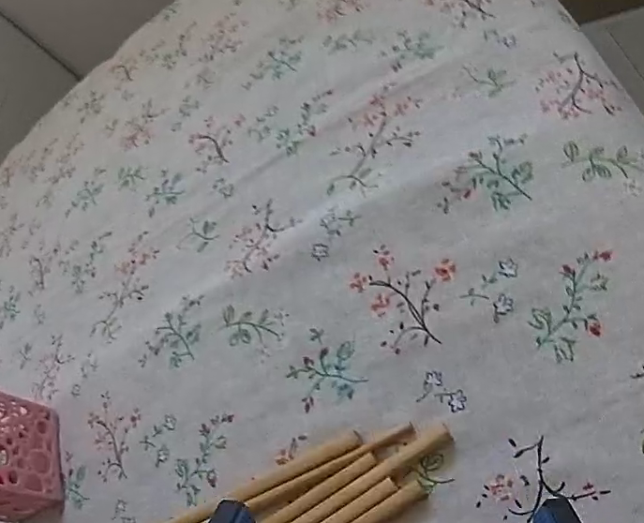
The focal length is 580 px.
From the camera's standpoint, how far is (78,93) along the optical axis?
23.13 inches

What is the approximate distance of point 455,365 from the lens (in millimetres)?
243

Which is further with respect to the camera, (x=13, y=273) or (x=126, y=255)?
(x=13, y=273)

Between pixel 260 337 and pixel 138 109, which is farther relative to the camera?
pixel 138 109

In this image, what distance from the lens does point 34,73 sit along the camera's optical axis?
3.196ft

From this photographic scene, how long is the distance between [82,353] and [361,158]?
23.7 centimetres

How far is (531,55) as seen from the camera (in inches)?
11.93

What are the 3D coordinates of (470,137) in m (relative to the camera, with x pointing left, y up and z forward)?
(-0.076, 0.068, 0.295)

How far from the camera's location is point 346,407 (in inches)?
10.29

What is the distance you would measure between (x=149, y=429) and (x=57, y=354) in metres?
0.137

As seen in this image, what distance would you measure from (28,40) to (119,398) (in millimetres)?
948

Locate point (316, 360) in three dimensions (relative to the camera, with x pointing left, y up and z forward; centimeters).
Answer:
(0.3, -4.9, 28.1)

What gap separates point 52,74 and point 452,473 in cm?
110.6

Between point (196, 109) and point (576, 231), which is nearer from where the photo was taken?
point (576, 231)

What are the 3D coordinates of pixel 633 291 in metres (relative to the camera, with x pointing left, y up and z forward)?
(-0.129, -0.009, 0.216)

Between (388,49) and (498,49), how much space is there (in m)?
0.078

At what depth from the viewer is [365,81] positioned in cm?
36.1

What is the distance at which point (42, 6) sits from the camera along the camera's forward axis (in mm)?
931

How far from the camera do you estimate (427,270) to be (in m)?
0.271

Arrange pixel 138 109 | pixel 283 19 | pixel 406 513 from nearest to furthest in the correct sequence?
pixel 406 513 < pixel 283 19 < pixel 138 109

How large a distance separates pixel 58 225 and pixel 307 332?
314 mm

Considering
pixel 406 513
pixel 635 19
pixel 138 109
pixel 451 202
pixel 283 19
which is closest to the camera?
pixel 406 513

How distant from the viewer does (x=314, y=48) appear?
1.333ft
